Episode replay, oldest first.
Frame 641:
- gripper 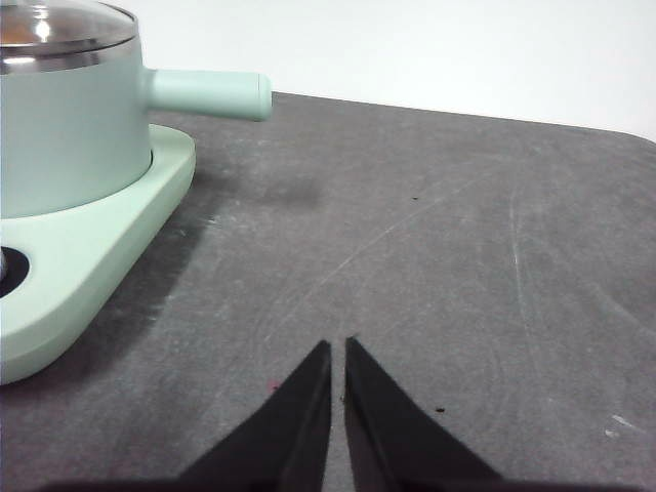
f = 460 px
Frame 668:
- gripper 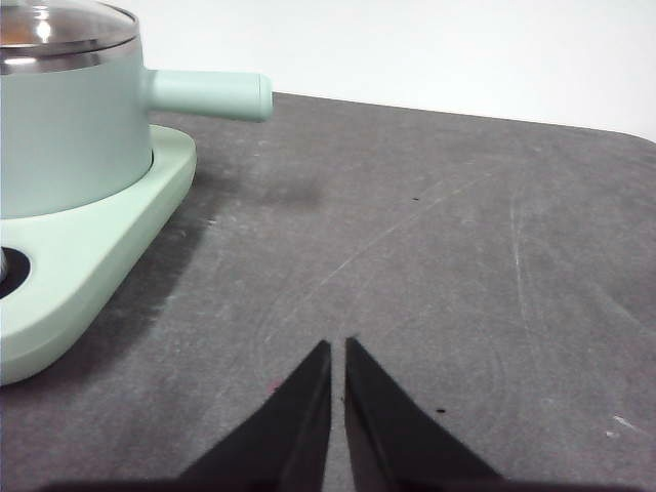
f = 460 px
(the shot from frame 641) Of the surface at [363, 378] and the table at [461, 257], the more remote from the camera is the table at [461, 257].
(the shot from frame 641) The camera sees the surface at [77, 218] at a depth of 268 mm.
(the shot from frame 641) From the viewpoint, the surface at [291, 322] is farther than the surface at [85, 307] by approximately 63 mm.
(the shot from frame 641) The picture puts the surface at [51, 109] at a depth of 243 mm.
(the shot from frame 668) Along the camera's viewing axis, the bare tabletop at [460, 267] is 363 mm out.
